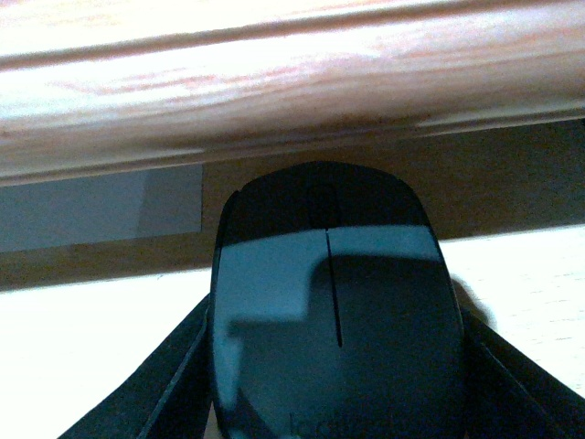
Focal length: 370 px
Which one's further back, the pale pull-out shelf located at (72, 339) or the mouse located at (334, 311)? Answer in a sentence. The pale pull-out shelf is the more distant one.
Need the closer of the point at (53, 279) and the point at (168, 341) to the camera. Answer in a sentence. I'd say the point at (168, 341).
What's the camera's distance to the point at (183, 301)? In mm, please. Tell me briefly. Looks like 116 mm.
Between the point at (522, 344) and the point at (440, 397), what's closest to the camera? Tell me briefly. Going with the point at (440, 397).
The point at (390, 414) is how far from the camera? In mm, please. Answer in a sentence. That's 71 mm.
